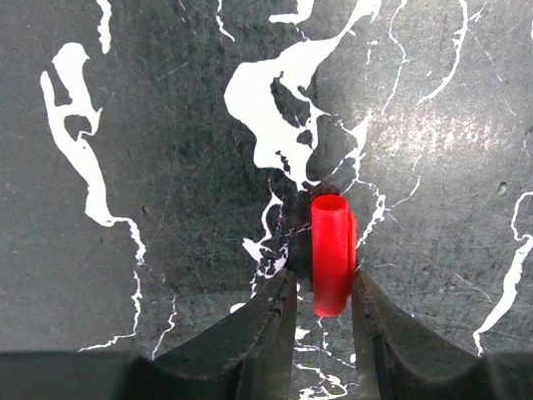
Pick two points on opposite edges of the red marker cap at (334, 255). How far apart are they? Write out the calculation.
True span ~ 1.3 cm
Edges: (313, 256), (355, 255)
Span in the image = sqrt((355 - 313)**2 + (256 - 255)**2) = 42 px
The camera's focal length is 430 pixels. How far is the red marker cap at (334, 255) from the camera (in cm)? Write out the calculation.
Depth = focal length * true span / span in the image = 430 * 1.3 / 42 = 13.3 cm
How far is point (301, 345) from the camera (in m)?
0.168
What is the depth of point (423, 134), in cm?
12.6
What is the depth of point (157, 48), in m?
0.105
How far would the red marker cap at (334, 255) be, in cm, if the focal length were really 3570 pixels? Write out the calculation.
Depth = focal length * true span / span in the image = 3570 * 1.3 / 42 = 110.5 cm
